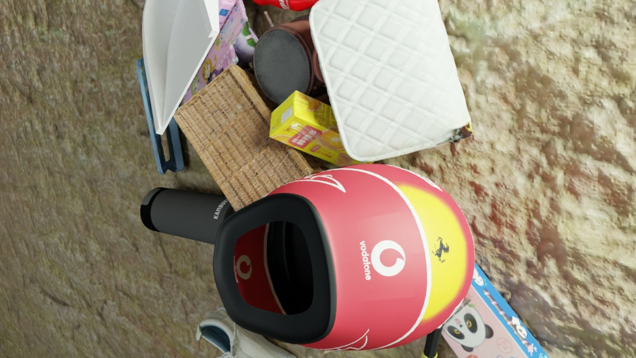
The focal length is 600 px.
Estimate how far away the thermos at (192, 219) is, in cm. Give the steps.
Edges: (144, 196), (229, 215)
Physical span across the line of sight ≈ 14.9 cm
Span in the image = √((229 - 144)² + (215 - 196)²) = 87 px
Distance from the camera = focal length × physical span / span in the image = 600 × 14.9 / 87 = 102.8 cm
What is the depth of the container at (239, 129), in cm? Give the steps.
Edges: (203, 88), (279, 186)
Physical span across the line of sight ≈ 17.0 cm
Span in the image = √((279 - 203)² + (186 - 88)²) = 124 px
Distance from the camera = focal length × physical span / span in the image = 600 × 17.0 / 124 = 82.3 cm
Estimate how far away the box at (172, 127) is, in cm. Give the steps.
Edges: (141, 58), (167, 171)
Physical span across the line of sight ≈ 20.5 cm
Span in the image = √((167 - 141)² + (171 - 58)²) = 116 px
Distance from the camera = focal length × physical span / span in the image = 600 × 20.5 / 116 = 106.0 cm
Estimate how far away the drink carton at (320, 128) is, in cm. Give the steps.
Edges: (270, 121), (362, 161)
Physical span across the line of sight ≈ 12.3 cm
Span in the image = √((362 - 270)² + (161 - 121)²) = 100 px
Distance from the camera = focal length × physical span / span in the image = 600 × 12.3 / 100 = 73.8 cm
